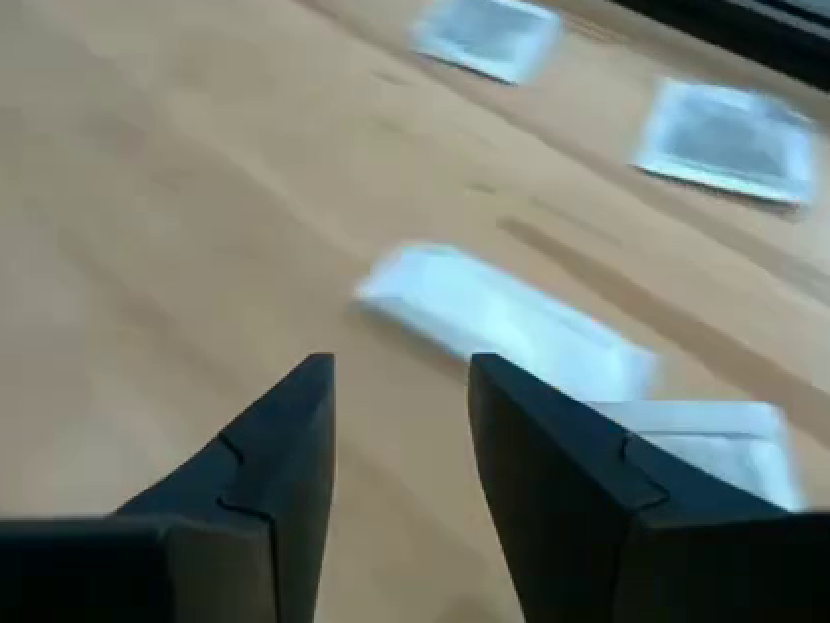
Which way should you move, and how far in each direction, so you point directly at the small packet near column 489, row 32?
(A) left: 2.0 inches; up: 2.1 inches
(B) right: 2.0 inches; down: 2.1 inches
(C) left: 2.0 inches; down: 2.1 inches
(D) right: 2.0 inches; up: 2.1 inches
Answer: D
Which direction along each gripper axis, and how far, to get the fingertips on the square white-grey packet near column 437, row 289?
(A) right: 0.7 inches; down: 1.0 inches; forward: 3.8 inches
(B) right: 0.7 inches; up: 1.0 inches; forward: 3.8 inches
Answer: A
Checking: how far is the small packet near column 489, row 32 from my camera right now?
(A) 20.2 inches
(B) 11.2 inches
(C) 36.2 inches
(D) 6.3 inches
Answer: B
